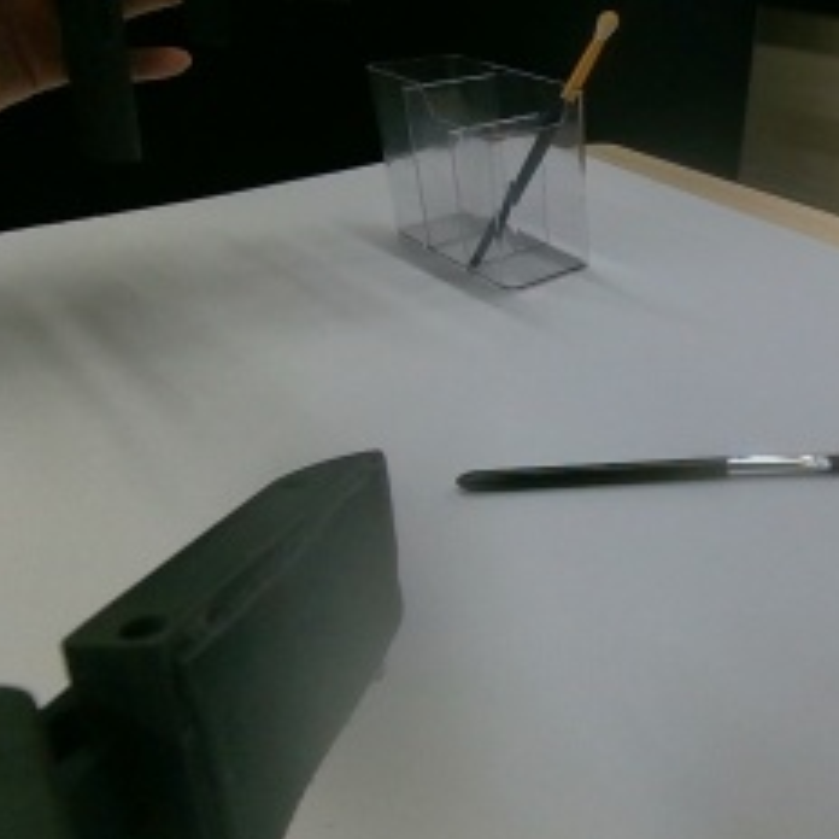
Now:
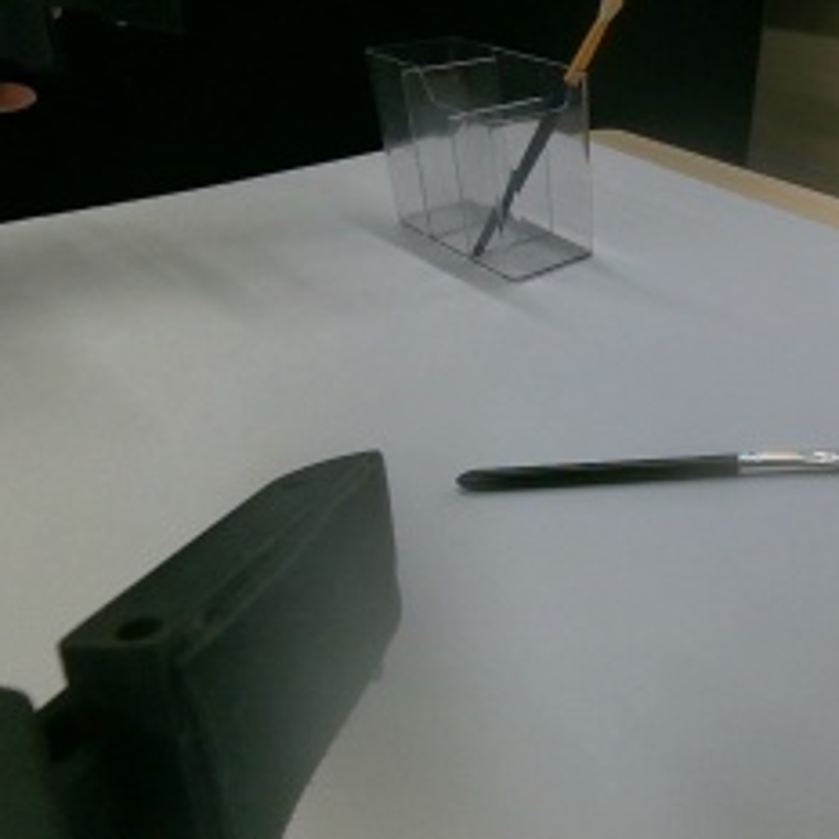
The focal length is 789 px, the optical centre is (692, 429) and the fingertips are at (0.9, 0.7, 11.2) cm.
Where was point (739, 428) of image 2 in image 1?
[729, 432]
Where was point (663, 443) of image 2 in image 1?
[656, 446]
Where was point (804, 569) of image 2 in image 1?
[794, 567]
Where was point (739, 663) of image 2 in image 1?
[731, 655]
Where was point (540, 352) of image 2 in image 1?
[536, 359]
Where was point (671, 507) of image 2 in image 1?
[665, 508]
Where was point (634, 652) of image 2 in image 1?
[629, 645]
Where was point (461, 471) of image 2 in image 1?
[460, 472]
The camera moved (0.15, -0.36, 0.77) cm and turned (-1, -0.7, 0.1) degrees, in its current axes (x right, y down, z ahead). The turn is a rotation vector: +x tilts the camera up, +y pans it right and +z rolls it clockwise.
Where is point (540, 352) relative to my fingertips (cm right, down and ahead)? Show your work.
Match in image 1: (536, 359)
Lens distortion: small
Corrected for the turn = (536, 359) rotated by (1, 0.7, -0.1) degrees = (546, 346)
Parallax in x = 546 - 540 = 6 px, too small to triangulate
Depth by eye ≈ 36.6 cm
Right of the camera = (x - centre x) · depth / focal length = (540 - 692) · 36.6 / 789 = -7.1 cm
Down from the camera = (y - centre y) · depth / focal length = (352 - 429) · 36.6 / 789 = -3.6 cm
From the fingertips = (right, down, depth) - fingertips = (-7.1, -3.6, 36.6) - (0.9, 0.7, 11.2) = (-8.0, -4.3, 25.4) cm
Would closing now pinch that exact spot? no
